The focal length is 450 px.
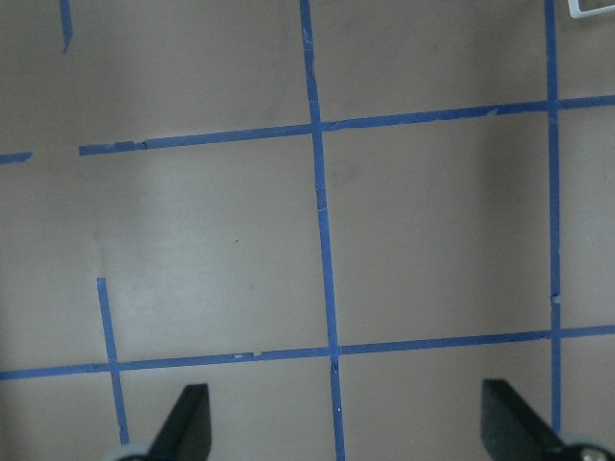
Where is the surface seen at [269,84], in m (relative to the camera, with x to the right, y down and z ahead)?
(-0.040, -0.148, 0.452)

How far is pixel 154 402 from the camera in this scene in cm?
50.6

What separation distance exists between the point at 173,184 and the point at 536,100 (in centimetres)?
38.0

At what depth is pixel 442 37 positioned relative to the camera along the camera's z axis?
0.439 meters

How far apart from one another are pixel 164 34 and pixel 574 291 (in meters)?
0.500

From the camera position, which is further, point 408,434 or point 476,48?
point 408,434

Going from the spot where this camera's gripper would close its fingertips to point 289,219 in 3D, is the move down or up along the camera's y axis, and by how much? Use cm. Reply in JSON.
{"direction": "up", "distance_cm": 6.9}

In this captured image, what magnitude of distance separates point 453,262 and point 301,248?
16.1 cm

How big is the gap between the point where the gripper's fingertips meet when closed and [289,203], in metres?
0.322

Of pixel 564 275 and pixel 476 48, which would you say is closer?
pixel 476 48

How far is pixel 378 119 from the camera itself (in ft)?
1.488

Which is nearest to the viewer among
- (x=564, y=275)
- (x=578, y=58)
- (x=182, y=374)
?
(x=578, y=58)

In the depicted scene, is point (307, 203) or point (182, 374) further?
point (182, 374)

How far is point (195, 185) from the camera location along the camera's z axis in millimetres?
470

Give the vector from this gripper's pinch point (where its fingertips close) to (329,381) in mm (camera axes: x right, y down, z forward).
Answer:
(10, 110, 335)

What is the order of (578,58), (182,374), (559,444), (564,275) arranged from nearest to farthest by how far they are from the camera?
(559,444), (578,58), (564,275), (182,374)

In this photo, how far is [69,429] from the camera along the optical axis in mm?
515

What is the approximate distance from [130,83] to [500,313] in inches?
17.95

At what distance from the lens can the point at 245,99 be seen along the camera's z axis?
0.455 m

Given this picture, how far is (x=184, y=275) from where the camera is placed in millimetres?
484

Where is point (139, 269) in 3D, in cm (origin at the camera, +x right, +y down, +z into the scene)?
(-18.4, 4.2, 48.5)

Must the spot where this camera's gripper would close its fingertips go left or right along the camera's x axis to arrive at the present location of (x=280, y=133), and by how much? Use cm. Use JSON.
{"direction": "left", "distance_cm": 4.2}

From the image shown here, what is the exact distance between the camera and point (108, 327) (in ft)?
1.625

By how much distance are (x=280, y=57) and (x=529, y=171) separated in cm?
27.8

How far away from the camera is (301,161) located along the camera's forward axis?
0.462 meters

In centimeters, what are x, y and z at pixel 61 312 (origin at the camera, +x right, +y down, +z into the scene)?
(-27.5, 9.1, 49.5)

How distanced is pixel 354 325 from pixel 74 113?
1.212 ft
